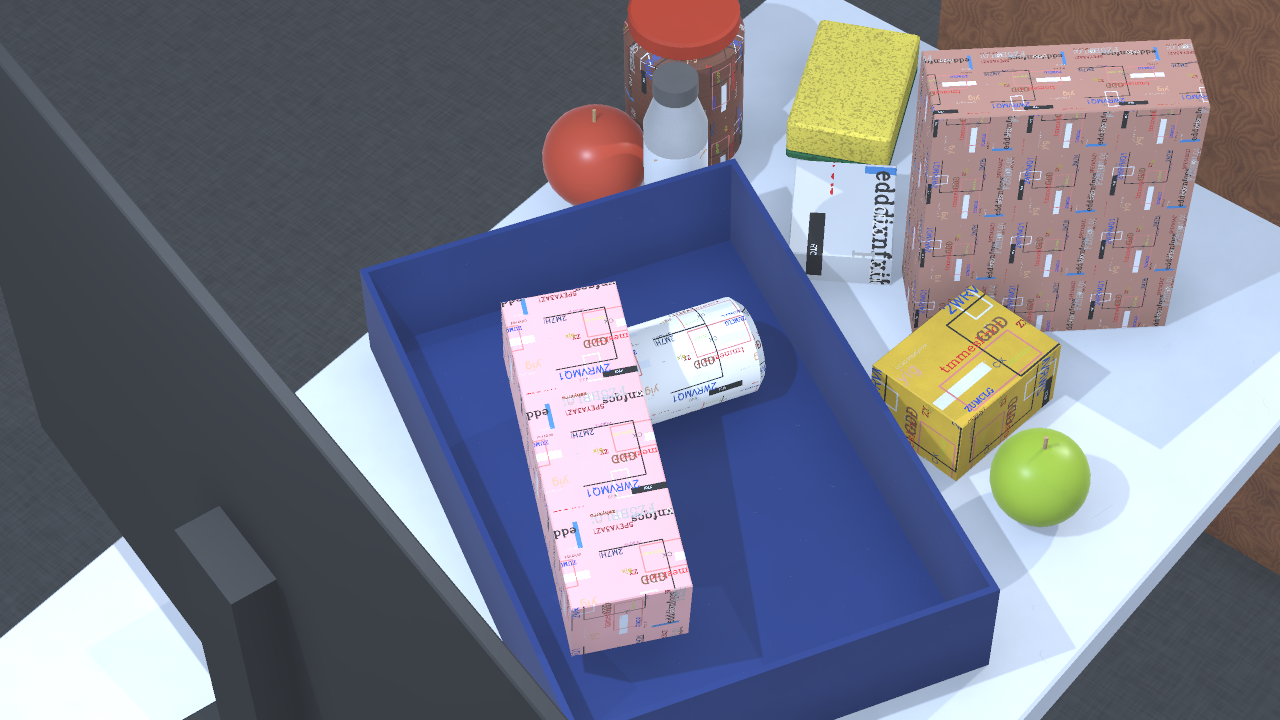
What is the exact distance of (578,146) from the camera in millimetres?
1740

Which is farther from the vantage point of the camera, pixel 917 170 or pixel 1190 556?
pixel 1190 556

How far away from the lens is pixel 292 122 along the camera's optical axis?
9.119ft

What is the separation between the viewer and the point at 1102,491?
5.315 ft

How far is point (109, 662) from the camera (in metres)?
1.545

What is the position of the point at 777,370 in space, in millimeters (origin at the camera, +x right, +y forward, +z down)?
(89, 1685, 7)

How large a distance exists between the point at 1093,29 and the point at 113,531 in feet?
3.312

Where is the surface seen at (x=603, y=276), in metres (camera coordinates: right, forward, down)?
(-0.024, 1.739, -0.056)

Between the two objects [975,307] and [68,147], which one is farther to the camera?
[975,307]

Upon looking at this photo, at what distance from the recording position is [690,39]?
5.636ft

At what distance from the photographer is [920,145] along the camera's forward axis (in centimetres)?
162.3

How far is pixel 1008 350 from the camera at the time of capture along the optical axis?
1.627m

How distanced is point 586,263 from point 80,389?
412mm

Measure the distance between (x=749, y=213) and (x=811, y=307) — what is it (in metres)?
0.097

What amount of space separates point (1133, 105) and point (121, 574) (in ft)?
2.221

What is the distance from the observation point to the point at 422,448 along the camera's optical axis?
1624 mm

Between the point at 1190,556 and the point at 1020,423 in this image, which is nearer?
the point at 1020,423
